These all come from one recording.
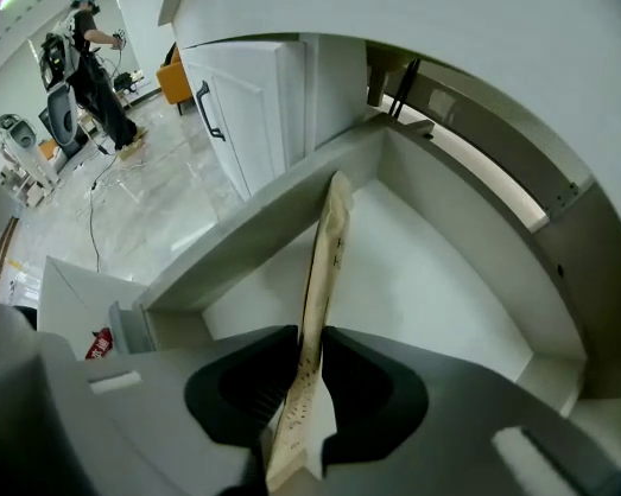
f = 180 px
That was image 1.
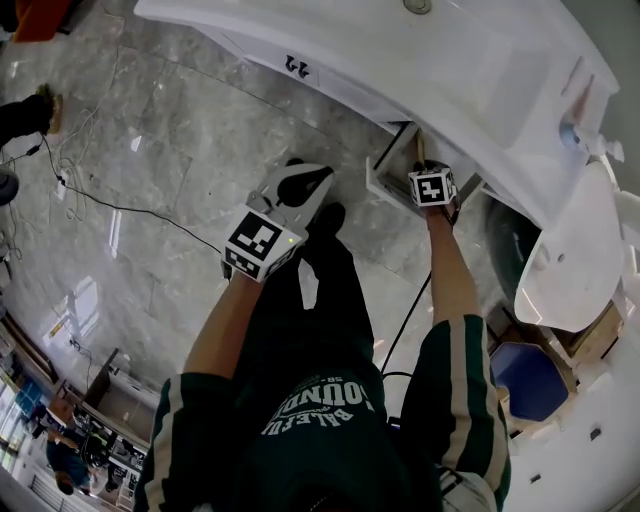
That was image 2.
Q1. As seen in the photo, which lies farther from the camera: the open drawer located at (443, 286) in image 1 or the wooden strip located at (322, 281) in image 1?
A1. The open drawer.

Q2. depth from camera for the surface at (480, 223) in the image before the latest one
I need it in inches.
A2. 4.2 inches.

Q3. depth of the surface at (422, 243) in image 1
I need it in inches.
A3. 5.9 inches.

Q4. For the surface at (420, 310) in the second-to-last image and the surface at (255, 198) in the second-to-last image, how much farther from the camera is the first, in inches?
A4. 0.8 inches.

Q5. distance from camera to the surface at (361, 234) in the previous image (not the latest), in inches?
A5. 6.3 inches.

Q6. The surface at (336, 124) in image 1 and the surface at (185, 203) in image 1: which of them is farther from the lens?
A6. The surface at (185, 203) in image 1.

